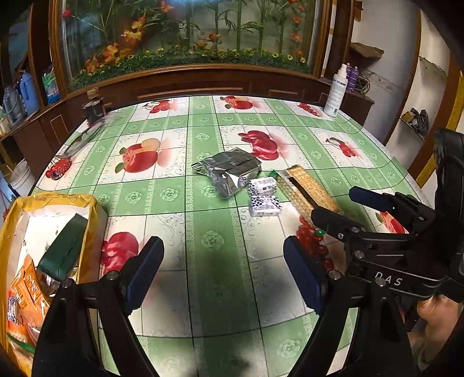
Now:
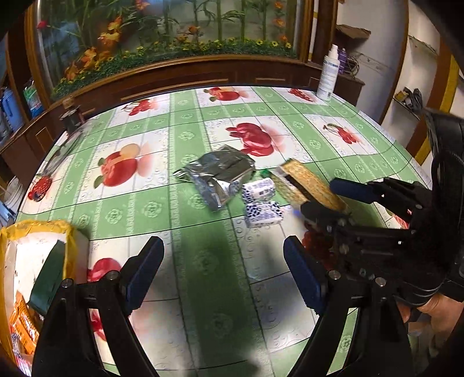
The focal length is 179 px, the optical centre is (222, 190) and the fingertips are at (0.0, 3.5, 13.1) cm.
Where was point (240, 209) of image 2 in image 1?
[245, 201]
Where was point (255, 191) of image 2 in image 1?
[259, 186]
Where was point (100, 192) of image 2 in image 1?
[121, 177]
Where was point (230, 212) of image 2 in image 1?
[236, 202]
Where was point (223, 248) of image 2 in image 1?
[228, 230]
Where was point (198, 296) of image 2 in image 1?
[203, 269]
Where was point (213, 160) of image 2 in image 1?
[226, 158]
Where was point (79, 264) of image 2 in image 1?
[97, 234]
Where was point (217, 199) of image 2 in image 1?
[227, 189]
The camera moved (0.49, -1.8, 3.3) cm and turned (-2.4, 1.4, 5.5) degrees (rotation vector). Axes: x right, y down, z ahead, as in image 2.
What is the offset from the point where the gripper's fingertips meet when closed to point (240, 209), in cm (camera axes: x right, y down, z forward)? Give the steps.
In image 1: (245, 201)
Lens distortion: small
With the camera's turn undone = (245, 201) rotated by (2.4, -1.4, -5.5) degrees = (241, 191)
Parallax in y = 191 − 209 = -18 px
Pixels from centre = 191 − 190 = 1 px
Depth = (focal length × move down − pixels from centre × move ahead) ÷ parallax = (179 × (-1.8) − 1 × 3.3) ÷ (-18) = (-322.2 − 3.3) ÷ (-18) = -325.5 ÷ (-18) = 18.1 cm
Right of the camera = (x − centre x) × depth ÷ focal length = (240 − 222) × 18.1 ÷ 179 = 1.8 cm
Down from the camera = (y − centre y) × depth ÷ focal length = (209 − 190) × 18.1 ÷ 179 = 1.9 cm
From the fingertips = (right, down, depth) − fingertips = (1.8, 1.9, 18.1) − (0.0, 3.5, 13.1) = (1.8, -1.6, 5.0) cm
Between the fingers? no
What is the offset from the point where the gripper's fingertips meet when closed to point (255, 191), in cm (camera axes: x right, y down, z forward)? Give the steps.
In image 1: (259, 186)
Lens distortion: small
With the camera's turn undone = (259, 186) rotated by (2.4, -1.4, -5.5) degrees = (254, 175)
Parallax in y = 175 − 191 = -16 px
Pixels from centre = 175 − 190 = -15 px
Depth = (focal length × move down − pixels from centre × move ahead) ÷ parallax = (179 × (-1.8) − (-15) × 3.3) ÷ (-16) = (-322.2 − (-49.5)) ÷ (-16) = -272.7 ÷ (-16) = 17.0 cm
Right of the camera = (x − centre x) × depth ÷ focal length = (255 − 222) × 17.0 ÷ 179 = 3.1 cm
Down from the camera = (y − centre y) × depth ÷ focal length = (191 − 190) × 17.0 ÷ 179 = 0.1 cm
From the fingertips = (right, down, depth) − fingertips = (3.1, 0.1, 17.0) − (0.0, 3.5, 13.1) = (3.1, -3.4, 3.9) cm
Between the fingers? no
